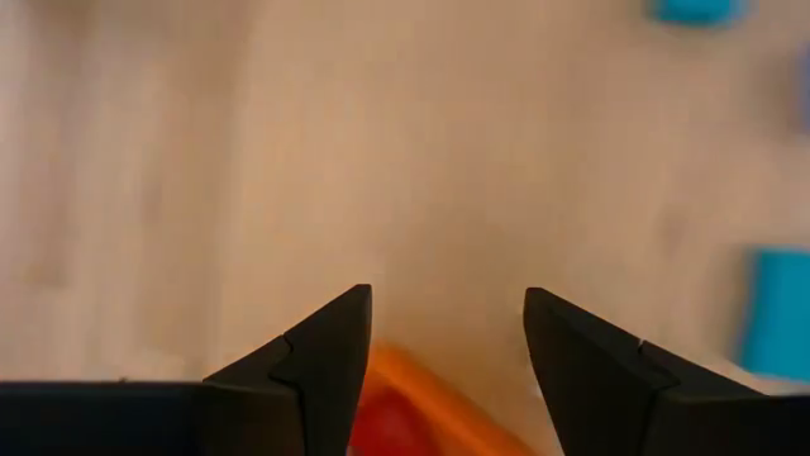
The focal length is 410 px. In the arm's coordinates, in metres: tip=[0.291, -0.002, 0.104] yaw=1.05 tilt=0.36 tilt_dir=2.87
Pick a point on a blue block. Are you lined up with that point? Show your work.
Blue block: pixel (775, 354)
Where the gripper would land: (447, 266)
Offset right in the image ≈ 0.164 m
Offset up in the image ≈ -0.042 m
Image right, in the arm's axes = (cos(yaw), sin(yaw)) = (cos(1.05), sin(1.05)) = (0.498, 0.867)
Image up, in the arm's axes = (-sin(yaw), cos(yaw)) = (-0.867, 0.498)
Move = offset right × image right + offset up × image up = 0.164 × (0.498, 0.867) + (-0.042) × (-0.867, 0.498) = (0.118, 0.121) m
Goal = tip + move = (0.291, -0.002) + (0.118, 0.121) = (0.409, 0.119) m
Length of the move = √(0.118² + 0.121²) = 0.169 m
Lined up (within 0.02 m)? 0.169 ≥ 0.02, so no
